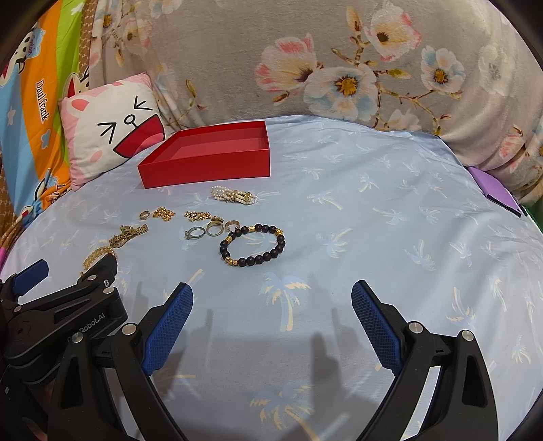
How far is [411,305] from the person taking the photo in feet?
0.484

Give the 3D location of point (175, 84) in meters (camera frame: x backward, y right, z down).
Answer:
(-0.520, -0.321, -0.477)

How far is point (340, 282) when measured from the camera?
0.176 meters

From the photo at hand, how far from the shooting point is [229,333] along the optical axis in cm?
14.1

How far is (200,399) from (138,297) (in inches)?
4.43

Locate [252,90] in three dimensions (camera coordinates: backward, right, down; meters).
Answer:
(-0.532, -0.060, -0.414)

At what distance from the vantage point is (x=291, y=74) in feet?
1.567

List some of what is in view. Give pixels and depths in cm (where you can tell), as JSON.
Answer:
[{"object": "black bead bracelet", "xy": [253, 245]}, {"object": "grey floral blanket", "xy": [339, 61], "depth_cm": 41.5}, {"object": "cartoon cat pillow", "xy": [108, 125], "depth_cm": 40.8}, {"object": "pearl bracelet", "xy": [233, 196]}, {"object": "empty red box", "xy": [207, 168], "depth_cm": 32.9}]

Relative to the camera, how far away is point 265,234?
232 mm

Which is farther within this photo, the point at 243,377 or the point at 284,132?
the point at 284,132

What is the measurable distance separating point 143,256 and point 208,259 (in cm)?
8.2

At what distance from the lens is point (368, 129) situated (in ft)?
1.749

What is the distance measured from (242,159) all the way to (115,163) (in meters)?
0.436

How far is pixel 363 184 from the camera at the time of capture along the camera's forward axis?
12.57 inches

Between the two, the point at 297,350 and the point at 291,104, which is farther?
the point at 291,104

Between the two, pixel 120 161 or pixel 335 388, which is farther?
pixel 120 161

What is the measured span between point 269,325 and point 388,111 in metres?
0.658

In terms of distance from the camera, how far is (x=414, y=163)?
1.279 feet
